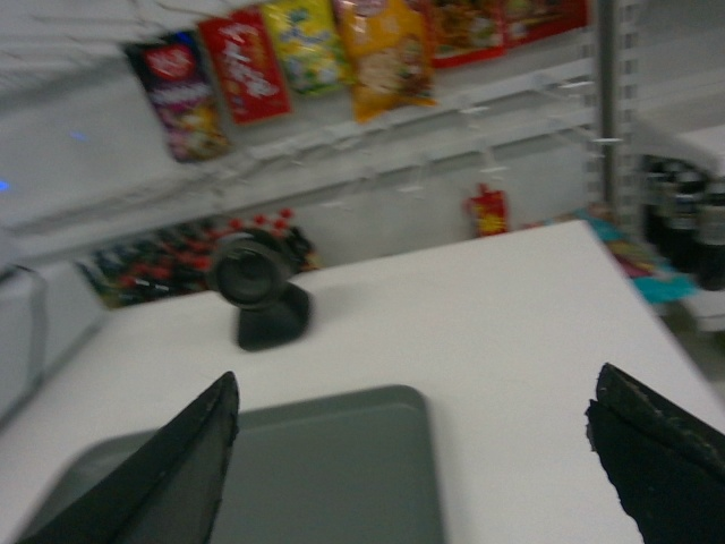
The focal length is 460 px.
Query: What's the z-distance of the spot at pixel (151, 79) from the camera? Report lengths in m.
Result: About 1.061 m.
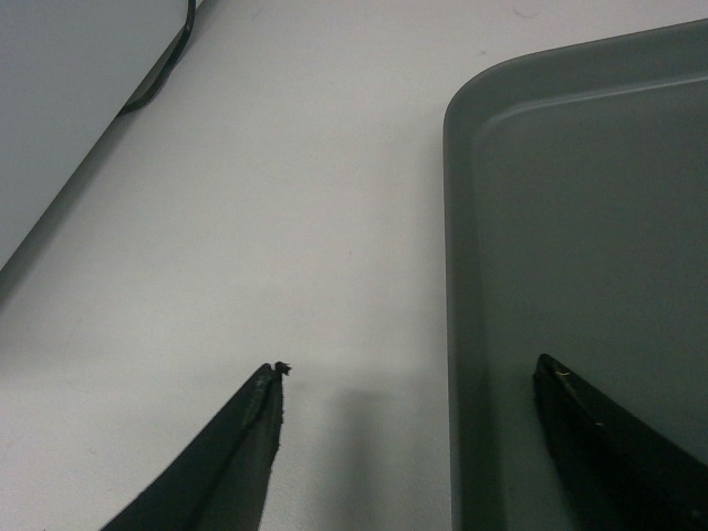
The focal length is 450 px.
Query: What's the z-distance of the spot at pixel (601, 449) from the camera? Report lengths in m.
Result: About 0.076 m.
